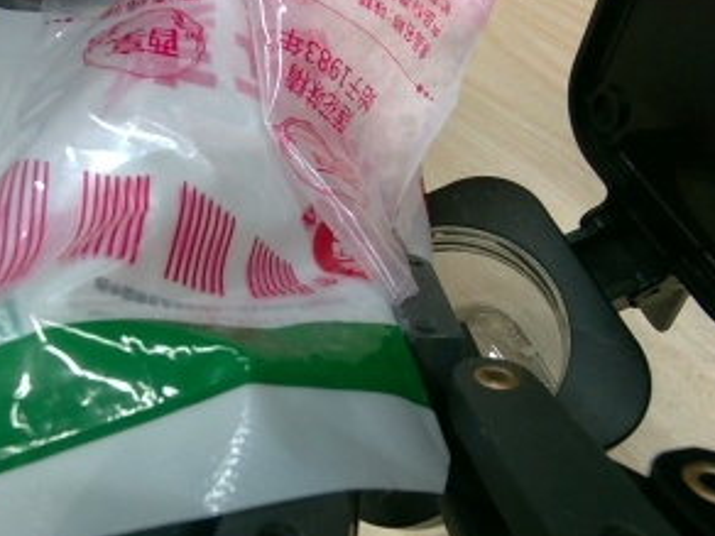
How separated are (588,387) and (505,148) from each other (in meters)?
0.156

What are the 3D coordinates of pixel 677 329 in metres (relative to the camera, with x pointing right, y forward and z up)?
(0.113, 0.194, -0.022)

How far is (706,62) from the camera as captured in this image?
0.094m

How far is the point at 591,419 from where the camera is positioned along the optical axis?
11.0 centimetres

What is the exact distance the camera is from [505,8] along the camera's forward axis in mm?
287

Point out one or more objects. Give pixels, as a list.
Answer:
- green band (123, 392)

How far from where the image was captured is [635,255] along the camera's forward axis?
0.403 ft

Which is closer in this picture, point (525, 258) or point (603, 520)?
point (603, 520)

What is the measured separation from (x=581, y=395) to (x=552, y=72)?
196mm

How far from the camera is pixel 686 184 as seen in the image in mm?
108

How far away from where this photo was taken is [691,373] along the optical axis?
0.186 meters

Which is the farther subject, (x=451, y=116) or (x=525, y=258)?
(x=451, y=116)

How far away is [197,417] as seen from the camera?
0.060m

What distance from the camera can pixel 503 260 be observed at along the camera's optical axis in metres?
0.138

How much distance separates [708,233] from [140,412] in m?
0.106

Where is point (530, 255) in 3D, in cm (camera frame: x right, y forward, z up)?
(4.1, 13.0, 0.3)

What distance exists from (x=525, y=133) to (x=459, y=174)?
3.6 centimetres

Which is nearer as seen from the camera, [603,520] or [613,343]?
[603,520]
